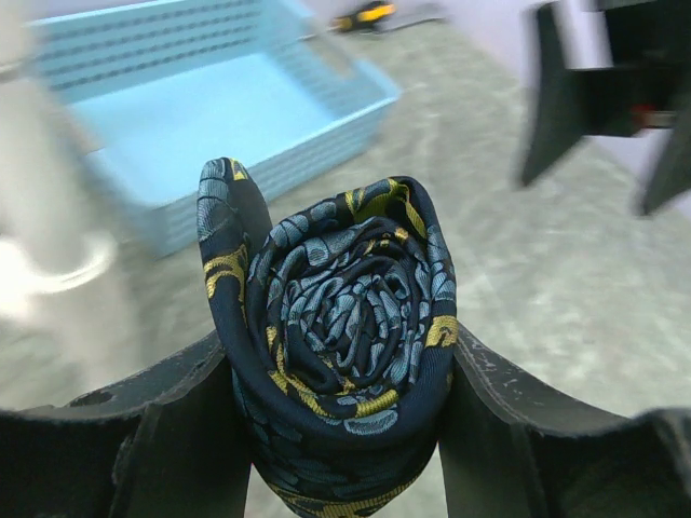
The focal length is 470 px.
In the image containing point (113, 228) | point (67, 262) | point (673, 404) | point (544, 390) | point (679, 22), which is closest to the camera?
point (544, 390)

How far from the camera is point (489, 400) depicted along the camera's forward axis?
0.077 m

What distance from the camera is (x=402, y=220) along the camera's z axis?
0.434 feet

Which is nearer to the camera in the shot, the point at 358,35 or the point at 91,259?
the point at 91,259

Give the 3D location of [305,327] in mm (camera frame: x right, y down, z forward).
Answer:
(-10, 17, 115)

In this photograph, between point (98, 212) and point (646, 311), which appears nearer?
point (98, 212)

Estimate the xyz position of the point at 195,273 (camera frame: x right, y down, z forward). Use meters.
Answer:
(-0.125, 0.012, 0.399)

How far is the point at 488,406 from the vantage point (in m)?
0.076

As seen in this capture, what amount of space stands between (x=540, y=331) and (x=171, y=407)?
46.5 centimetres

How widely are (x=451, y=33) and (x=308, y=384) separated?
2.692 ft

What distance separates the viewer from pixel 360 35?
0.689 metres

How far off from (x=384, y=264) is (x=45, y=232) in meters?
0.122

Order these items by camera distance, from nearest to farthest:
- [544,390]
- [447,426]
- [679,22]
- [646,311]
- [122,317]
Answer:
[544,390] → [447,426] → [122,317] → [679,22] → [646,311]

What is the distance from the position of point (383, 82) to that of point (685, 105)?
0.317 m

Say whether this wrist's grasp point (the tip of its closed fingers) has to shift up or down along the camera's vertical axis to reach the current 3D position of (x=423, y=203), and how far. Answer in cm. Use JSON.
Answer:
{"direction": "up", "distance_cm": 3.4}

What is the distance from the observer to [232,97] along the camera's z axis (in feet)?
1.721

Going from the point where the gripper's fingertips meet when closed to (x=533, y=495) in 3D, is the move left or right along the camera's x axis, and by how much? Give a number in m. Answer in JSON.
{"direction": "right", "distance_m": 0.022}

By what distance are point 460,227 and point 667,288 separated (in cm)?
30.1

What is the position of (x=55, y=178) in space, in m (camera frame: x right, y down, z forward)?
(-0.095, -0.026, 0.157)

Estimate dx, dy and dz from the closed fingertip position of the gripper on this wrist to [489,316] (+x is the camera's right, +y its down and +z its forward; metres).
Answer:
(0.144, 0.040, 0.316)

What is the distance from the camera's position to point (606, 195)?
25.81 inches

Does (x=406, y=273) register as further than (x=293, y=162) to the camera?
No

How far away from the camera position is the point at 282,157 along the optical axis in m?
0.408

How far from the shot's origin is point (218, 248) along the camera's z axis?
0.107m

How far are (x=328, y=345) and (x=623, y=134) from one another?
304 mm

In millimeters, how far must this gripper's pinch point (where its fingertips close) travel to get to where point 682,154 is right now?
204

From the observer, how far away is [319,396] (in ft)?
0.318
